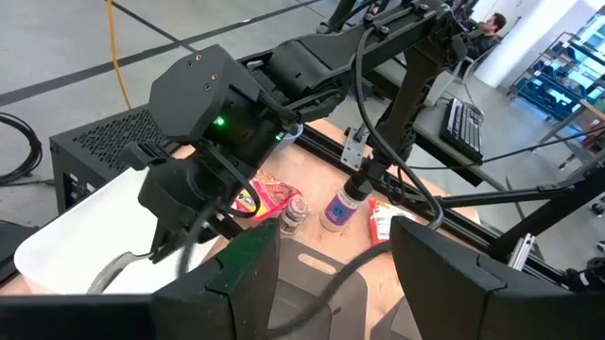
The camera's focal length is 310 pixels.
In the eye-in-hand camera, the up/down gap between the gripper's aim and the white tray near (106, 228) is 11 centimetres down.
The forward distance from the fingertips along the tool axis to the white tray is 18 centimetres.
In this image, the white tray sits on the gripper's left.
